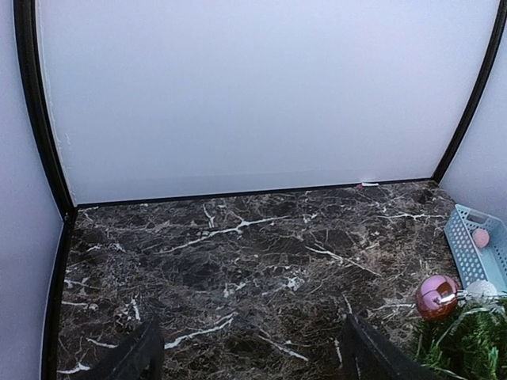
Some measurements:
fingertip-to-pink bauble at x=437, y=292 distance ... 215 mm
